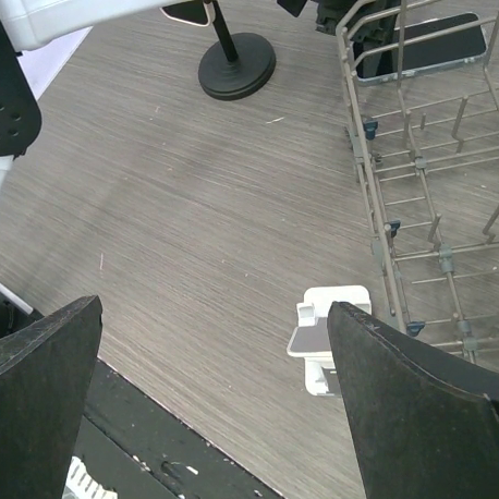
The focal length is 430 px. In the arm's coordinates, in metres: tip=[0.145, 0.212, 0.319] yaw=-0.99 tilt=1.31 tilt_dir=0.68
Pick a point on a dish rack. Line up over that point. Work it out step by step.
Dish rack: at (460, 147)
Where the gripper would land: (321, 400)
Gap right in the picture ≈ 0.172 m
Gap up in the picture ≈ 0.257 m
Picture right, in the arm's axes = (cos(yaw), sin(yaw)) = (cos(-0.99), sin(-0.99)) = (0.549, -0.836)
Picture up, in the arm's axes = (-sin(yaw), cos(yaw)) = (0.836, 0.549)
Move = gap right × picture right + gap up × picture up = 0.172 × (0.549, -0.836) + 0.257 × (0.836, 0.549) = (0.309, -0.003) m
Target = tip + move = (0.145, 0.212) + (0.309, -0.003) = (0.454, 0.209) m
Distance to move = √(0.309² + (-0.003)²) = 0.309 m
Lined up before moving (within 0.02 m)? 0.309 ≥ 0.02, so no
